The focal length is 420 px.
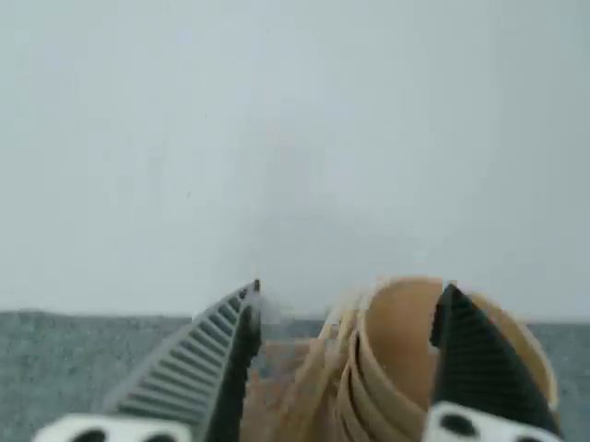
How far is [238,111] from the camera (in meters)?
0.285

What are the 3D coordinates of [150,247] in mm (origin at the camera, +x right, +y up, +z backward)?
(-120, -21, -350)

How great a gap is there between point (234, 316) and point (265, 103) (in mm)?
206

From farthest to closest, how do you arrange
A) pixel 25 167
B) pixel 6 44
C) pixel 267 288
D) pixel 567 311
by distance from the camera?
pixel 567 311 → pixel 267 288 → pixel 25 167 → pixel 6 44

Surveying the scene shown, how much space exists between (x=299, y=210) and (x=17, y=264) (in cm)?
23.3

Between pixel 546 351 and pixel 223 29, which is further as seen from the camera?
pixel 546 351

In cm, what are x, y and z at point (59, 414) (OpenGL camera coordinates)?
(-17.0, -14.0, -30.3)

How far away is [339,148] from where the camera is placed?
1.046 feet

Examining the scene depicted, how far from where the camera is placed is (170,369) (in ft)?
0.291

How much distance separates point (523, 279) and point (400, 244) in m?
0.173

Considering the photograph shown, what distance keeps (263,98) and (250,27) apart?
1.82 inches

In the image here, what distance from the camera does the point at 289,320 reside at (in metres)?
0.408

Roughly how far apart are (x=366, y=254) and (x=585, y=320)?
320 millimetres

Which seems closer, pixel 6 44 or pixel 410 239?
pixel 6 44

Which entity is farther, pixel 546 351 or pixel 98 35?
pixel 546 351

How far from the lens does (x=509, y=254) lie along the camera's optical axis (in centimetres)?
43.4

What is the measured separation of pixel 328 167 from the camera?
328 mm

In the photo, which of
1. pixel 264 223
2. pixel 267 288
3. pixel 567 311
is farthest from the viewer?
pixel 567 311

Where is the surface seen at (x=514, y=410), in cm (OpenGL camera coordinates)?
(4.2, -3.5, -7.8)

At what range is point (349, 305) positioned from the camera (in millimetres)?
433

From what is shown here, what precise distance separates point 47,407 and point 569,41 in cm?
46.0

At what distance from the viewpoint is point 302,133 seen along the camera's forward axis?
1.000ft

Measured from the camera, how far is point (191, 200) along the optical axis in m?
0.326
